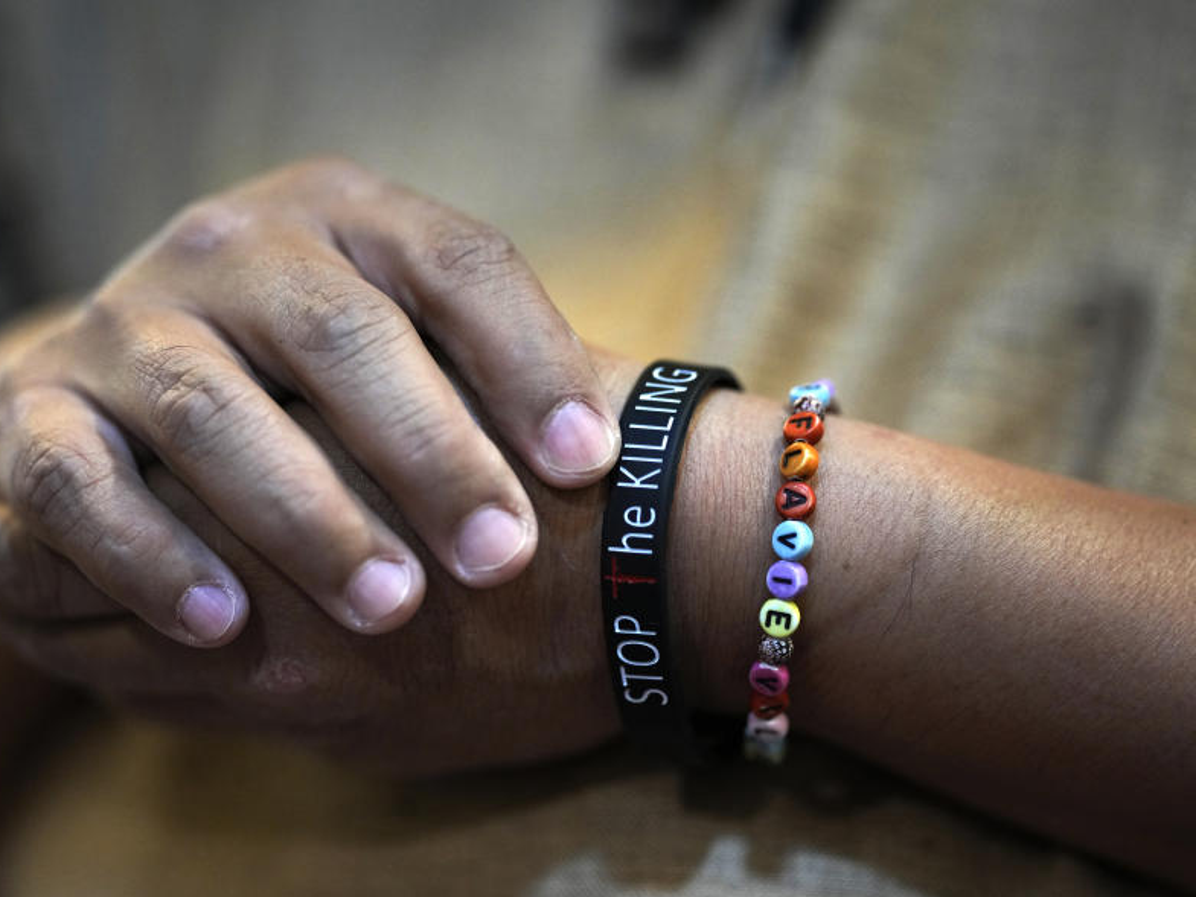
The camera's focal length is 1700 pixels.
Tell me the width of the black rubber bracelet at [648, 559] in the real world. (Unit: centimeters)
=> 1.1cm
Looking at the beaded letter bracelet at [786, 574], how wide is it (centimeters)?
=> 0.6cm
Where along the depth axis is the black rubber bracelet at [648, 559], counting from the camera?
A: 28.1cm
B: 59.7cm
=> A
For this image, determine the depth of the beaded letter bracelet at [786, 574].
A: 28.1cm
B: 40.4cm
=> A
How far is the black rubber bracelet at [648, 559] away from the beaded letter bracelet at [786, 574]?
A: 5.0cm
B: 2.3cm
=> B
